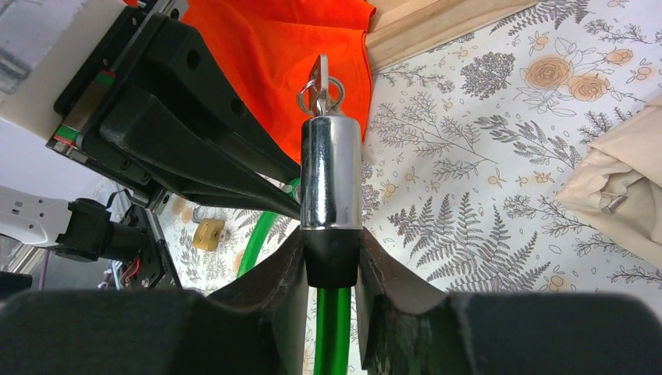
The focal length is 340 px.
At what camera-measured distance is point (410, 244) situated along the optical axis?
35.6 cm

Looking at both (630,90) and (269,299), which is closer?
(269,299)

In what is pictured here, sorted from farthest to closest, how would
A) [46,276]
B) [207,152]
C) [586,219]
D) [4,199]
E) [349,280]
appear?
1. [46,276]
2. [4,199]
3. [586,219]
4. [207,152]
5. [349,280]

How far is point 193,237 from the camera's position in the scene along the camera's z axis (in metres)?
0.545

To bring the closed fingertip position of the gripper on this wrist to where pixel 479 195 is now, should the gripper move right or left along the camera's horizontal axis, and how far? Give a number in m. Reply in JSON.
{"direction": "right", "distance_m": 0.146}

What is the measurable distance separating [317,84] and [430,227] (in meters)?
0.261

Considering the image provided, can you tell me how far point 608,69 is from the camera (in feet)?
1.040

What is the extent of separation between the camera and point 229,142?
17.1cm

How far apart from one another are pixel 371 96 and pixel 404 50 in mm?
71

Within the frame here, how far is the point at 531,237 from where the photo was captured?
0.301 metres

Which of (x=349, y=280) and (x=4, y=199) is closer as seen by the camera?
(x=349, y=280)

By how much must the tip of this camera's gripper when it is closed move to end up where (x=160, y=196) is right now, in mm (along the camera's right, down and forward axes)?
(-101, -15, 47)

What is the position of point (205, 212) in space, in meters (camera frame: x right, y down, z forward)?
(-0.210, 0.035, 0.550)

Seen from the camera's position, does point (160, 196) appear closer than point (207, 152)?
No

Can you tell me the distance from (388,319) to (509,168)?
0.319m

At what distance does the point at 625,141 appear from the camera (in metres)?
0.255

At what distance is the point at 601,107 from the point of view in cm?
30.8

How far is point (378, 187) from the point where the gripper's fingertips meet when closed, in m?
0.258

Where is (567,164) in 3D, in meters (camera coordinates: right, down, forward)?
(0.213, -0.025, 0.306)

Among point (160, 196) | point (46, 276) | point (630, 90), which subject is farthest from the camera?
point (46, 276)

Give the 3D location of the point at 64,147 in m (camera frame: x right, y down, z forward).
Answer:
(-0.096, -0.016, 0.119)

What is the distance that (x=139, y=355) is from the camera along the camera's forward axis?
0.101 ft

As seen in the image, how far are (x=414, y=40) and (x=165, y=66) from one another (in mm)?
365

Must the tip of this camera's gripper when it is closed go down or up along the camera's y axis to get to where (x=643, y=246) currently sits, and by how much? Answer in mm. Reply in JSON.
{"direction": "down", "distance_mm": 23}

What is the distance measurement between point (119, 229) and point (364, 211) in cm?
43.4

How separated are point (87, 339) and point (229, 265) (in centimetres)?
47.5

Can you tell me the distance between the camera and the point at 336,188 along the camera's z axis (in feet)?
0.385
